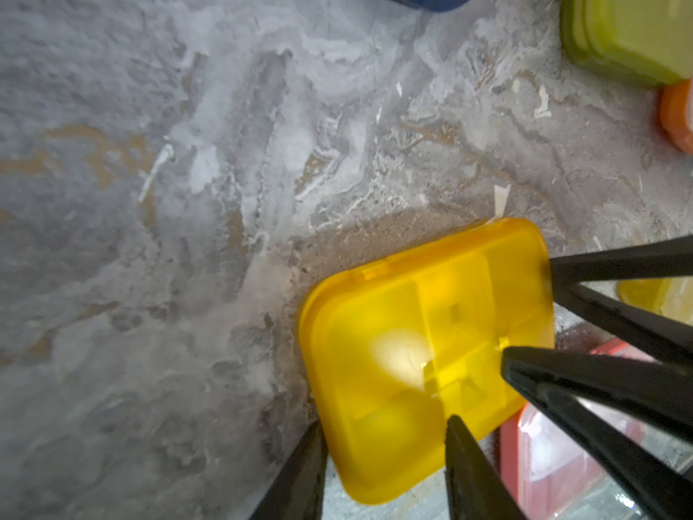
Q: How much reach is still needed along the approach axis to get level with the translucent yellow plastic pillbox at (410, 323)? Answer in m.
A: 0.007 m
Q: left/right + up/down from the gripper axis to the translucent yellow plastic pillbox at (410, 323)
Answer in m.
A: right: 0.008 m, then up: 0.035 m
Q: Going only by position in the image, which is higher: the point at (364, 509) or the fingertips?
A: the fingertips
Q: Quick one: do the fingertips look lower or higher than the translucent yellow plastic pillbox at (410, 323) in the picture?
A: lower
